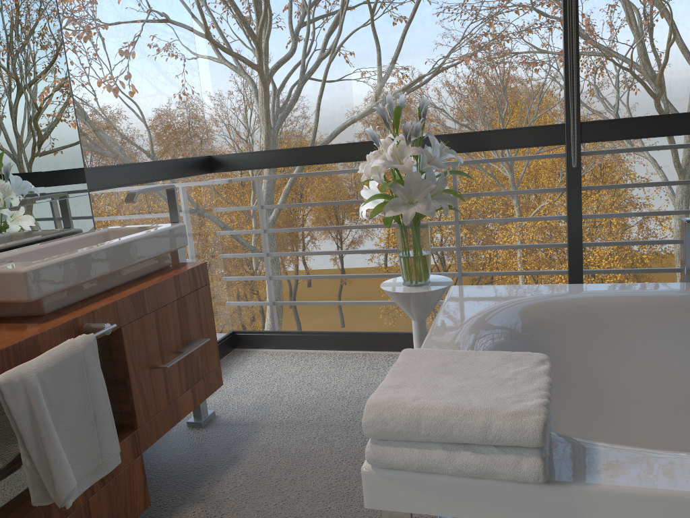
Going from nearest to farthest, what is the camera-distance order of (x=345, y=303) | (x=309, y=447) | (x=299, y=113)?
(x=309, y=447) → (x=299, y=113) → (x=345, y=303)

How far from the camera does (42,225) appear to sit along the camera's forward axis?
2056 mm

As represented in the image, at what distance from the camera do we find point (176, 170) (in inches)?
113

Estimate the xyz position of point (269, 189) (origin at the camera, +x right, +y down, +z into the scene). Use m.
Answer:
(-2.06, -1.73, 16.36)

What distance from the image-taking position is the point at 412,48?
4.72m

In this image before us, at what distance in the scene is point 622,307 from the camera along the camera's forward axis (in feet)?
6.55

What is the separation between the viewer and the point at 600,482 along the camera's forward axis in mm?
990

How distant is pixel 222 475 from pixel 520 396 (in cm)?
136

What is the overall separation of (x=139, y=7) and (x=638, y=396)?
4713 millimetres

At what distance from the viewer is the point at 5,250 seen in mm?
1910

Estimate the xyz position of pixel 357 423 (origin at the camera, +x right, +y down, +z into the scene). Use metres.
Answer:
(0.05, 0.67, 2.35)

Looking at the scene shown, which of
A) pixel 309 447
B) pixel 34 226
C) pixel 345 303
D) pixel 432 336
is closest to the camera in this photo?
pixel 432 336

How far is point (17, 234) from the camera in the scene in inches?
77.1

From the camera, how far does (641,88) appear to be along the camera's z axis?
400 cm

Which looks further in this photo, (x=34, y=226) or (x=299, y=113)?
(x=299, y=113)

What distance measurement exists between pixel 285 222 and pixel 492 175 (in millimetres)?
26957

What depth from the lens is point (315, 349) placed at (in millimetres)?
3234

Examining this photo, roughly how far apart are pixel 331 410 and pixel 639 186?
4.16 meters

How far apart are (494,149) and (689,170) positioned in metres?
13.5

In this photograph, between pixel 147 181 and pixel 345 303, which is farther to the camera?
pixel 345 303

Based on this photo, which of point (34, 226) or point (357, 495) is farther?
point (34, 226)

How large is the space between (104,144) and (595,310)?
42.0 feet

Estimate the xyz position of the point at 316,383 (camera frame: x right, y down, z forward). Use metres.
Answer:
(-0.13, 0.61, 2.79)
